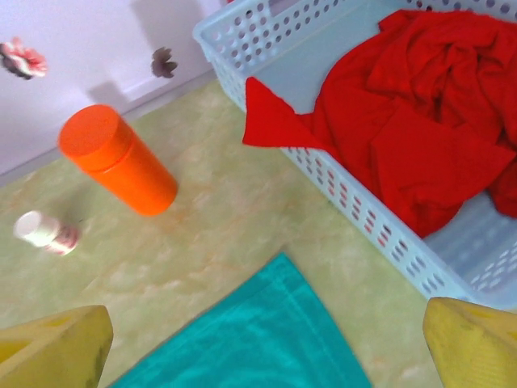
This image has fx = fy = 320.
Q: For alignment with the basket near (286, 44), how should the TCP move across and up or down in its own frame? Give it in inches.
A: right by 1.1 in, then up by 3.1 in
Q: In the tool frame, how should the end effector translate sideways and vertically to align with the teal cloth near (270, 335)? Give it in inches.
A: right by 0.2 in, then down by 5.3 in
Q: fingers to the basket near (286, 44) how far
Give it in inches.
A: 14.1 in
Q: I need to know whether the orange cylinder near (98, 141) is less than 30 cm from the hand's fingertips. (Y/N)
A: Y
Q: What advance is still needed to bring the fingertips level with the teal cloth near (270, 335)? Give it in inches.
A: 4.3 in
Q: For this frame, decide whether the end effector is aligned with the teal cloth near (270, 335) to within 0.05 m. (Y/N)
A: N
